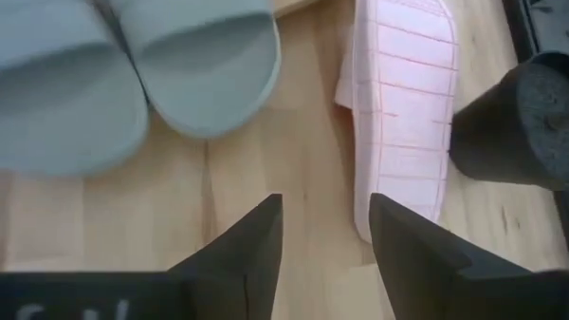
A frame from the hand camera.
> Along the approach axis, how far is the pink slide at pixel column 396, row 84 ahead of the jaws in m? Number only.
0.169
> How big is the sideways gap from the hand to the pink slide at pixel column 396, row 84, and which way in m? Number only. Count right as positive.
+0.070
